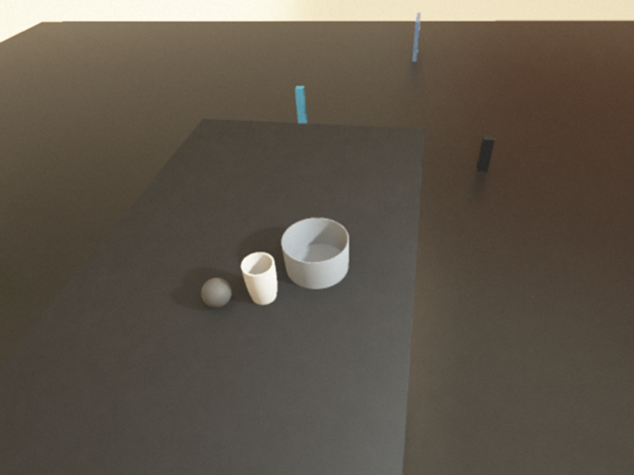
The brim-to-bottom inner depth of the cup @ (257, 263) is 8.2 cm.
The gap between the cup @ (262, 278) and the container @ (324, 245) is 3.3 cm.
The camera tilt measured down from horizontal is 42°.
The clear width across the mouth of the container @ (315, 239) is 13.1 cm.
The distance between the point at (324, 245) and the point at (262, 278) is 21.1 cm.
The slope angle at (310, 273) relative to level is 89°.
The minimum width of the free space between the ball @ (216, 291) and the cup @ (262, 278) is 3.2 cm.
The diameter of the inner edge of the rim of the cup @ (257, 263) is 5.6 cm.
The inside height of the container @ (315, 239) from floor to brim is 7.2 cm.
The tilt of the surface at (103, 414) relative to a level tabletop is 0°.
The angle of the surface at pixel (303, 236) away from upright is 2°.
